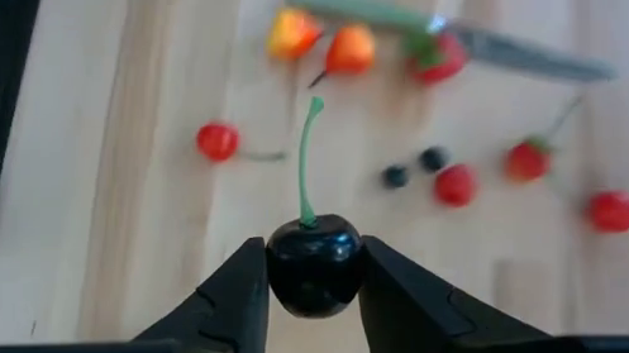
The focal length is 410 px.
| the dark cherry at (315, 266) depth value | 0.094 m |
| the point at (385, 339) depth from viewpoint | 0.088 m |
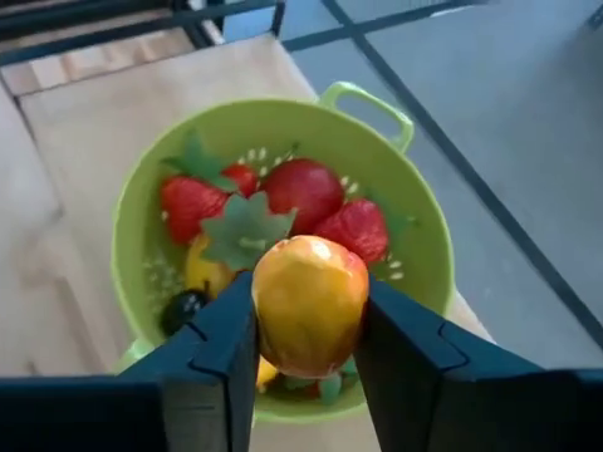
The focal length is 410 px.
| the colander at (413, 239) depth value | 0.206 m |
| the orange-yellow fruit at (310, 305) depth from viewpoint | 0.088 m |
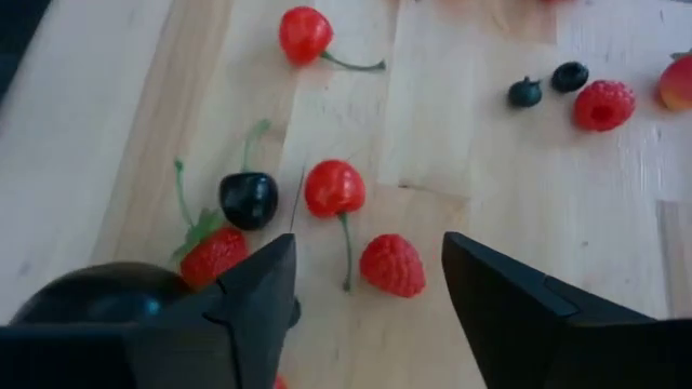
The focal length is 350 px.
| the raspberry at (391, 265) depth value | 0.138 m |
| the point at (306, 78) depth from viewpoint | 0.178 m |
